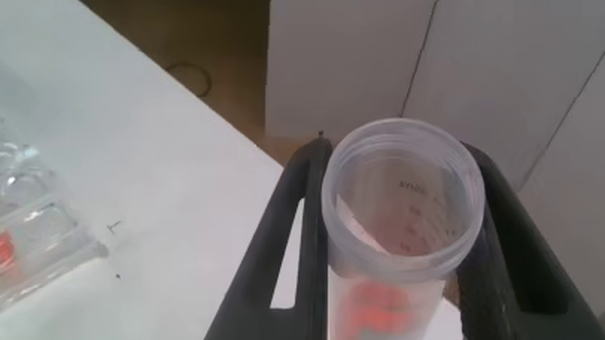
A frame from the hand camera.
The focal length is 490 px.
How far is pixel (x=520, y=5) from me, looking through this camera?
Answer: About 986 mm
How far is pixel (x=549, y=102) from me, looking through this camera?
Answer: About 1030 mm
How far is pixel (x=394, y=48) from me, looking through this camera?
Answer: About 1256 mm
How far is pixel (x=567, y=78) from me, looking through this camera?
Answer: About 978 mm
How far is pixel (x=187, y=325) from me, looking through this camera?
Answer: About 352 mm
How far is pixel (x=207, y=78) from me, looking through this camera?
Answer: About 1785 mm
